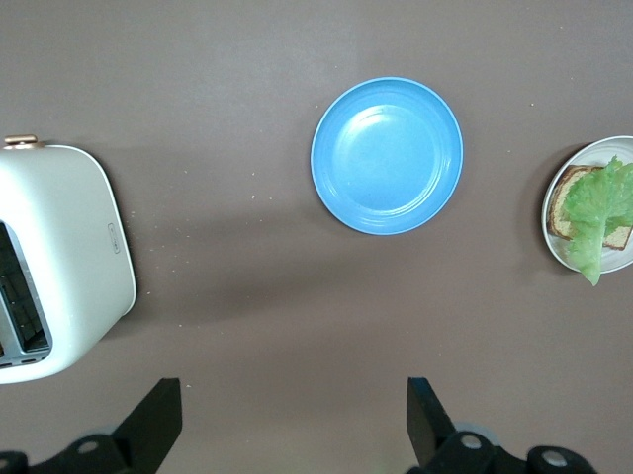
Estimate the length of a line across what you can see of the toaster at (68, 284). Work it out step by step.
Physical size ≈ 24.6 cm
Endpoints: (68, 146), (68, 366)
Size in the image = 366 - 146 = 220 px
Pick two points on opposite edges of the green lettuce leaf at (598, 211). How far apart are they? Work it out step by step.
Physical size ≈ 15.0 cm
Endpoints: (598, 170), (598, 281)
Size in the image = 281 - 170 = 111 px
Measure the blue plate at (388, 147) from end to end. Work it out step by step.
Physical size ≈ 19.9 cm
Endpoints: (387, 77), (387, 234)
Size in the image = 234 - 77 = 157 px
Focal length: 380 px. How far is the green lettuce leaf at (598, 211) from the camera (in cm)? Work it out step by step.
Depth = focal length · physical size / size in the image = 380 · 15.0 / 111 = 51.4 cm
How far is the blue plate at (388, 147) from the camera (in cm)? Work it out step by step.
Depth = focal length · physical size / size in the image = 380 · 19.9 / 157 = 48.2 cm
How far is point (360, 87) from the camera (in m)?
0.464
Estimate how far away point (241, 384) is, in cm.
58.0
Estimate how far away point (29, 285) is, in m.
0.353
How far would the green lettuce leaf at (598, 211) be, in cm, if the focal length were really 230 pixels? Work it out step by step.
Depth = focal length · physical size / size in the image = 230 · 15.0 / 111 = 31.1 cm
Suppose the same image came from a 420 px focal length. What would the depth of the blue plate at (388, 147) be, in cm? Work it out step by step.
Depth = focal length · physical size / size in the image = 420 · 19.9 / 157 = 53.2 cm
